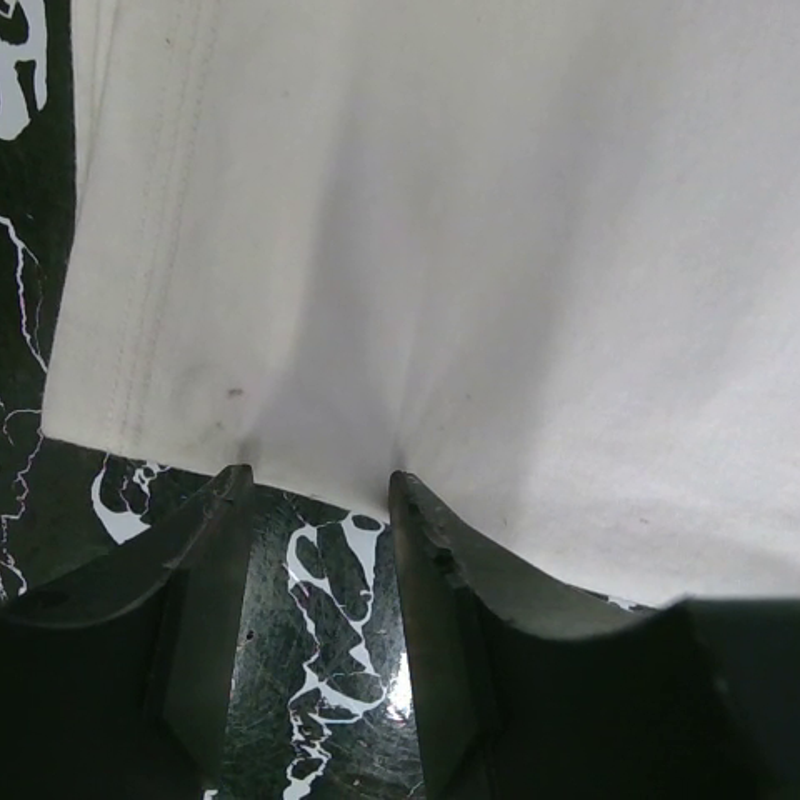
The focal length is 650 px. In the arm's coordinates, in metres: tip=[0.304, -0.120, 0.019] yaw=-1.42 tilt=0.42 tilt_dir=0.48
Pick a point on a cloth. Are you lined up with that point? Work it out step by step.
Cloth: at (514, 250)
Spot straight below the gripper: (326, 471)
Error right in the picture ≈ 0.037 m
Error up in the picture ≈ 0.055 m
Picture right, in the arm's axes = (cos(yaw), sin(yaw)) = (cos(-1.42), sin(-1.42)) = (0.150, -0.989)
Picture up, in the arm's axes = (-sin(yaw), cos(yaw)) = (0.989, 0.150)
Move = error right × picture right + error up × picture up = 0.037 × (0.150, -0.989) + 0.055 × (0.989, 0.150) = (0.060, -0.028) m
Target = tip + move = (0.304, -0.120) + (0.060, -0.028) = (0.364, -0.148) m
Length of the move = √(0.060² + (-0.028)²) = 0.066 m
Lined up (within 0.02 m)? 0.066 ≥ 0.02, so no
